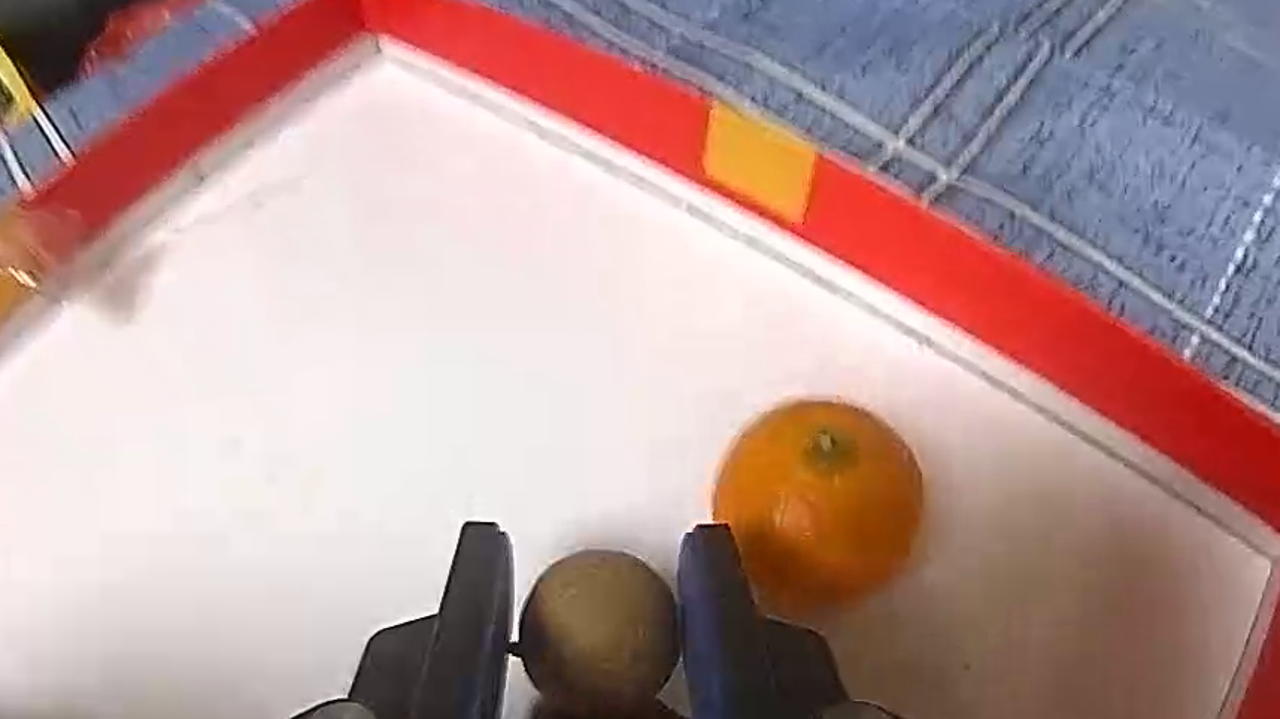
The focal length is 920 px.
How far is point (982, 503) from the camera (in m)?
0.151
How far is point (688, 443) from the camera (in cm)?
16.4
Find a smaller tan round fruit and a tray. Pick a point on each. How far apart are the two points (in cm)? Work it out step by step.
Smaller tan round fruit: pixel (595, 631), depth ≈ 10.9 cm
Tray: pixel (421, 269), depth ≈ 19.4 cm
Offset in the image plane ≈ 6.3 cm
Depth offset = 19.4 − 10.9 = 8.5 cm
Straight-line distance = √(offset in the image plane² + depth offset²) = √(6.3² + 8.5²) = 10.6 cm
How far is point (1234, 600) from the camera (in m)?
0.132
